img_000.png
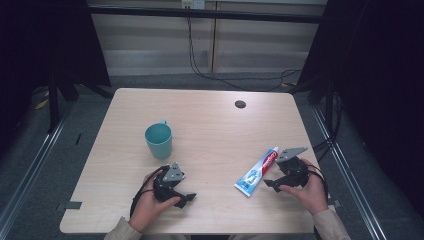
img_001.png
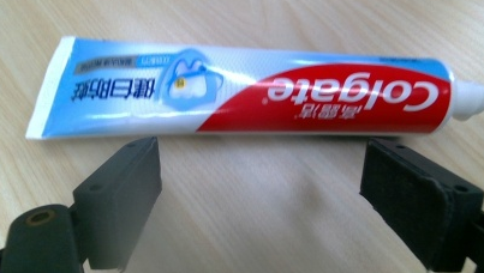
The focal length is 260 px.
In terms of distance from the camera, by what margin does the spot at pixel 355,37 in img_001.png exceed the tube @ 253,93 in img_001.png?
46 millimetres
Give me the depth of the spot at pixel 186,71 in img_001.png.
120 millimetres
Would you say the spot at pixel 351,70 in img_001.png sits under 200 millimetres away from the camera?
yes
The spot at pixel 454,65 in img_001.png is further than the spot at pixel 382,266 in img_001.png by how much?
35 millimetres
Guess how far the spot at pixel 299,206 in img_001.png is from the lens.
131 millimetres
